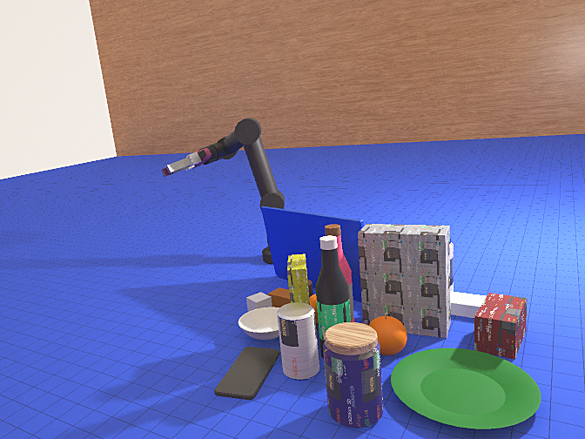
Based on this photo, what's the distance between the can @ [298, 341] and the phone @ [247, 373] in mm? A rough figure will do.
That's roughly 122 millimetres.
Tell me the distance from the camera to the spot at [331, 338]. [mm] A rough figure will do.
Maybe 701 millimetres.
Estimate the camera's range to the plate @ [466, 388]. [mm] A rough figure will do.
That's 777 millimetres.
What distance is the spot at [548, 226] from the camera at in mm? A rough figure will do.
I'd say 1565 millimetres.
The can @ [298, 341] is how far from the camera in mm? A rough figure will do.
Looks like 813 millimetres.
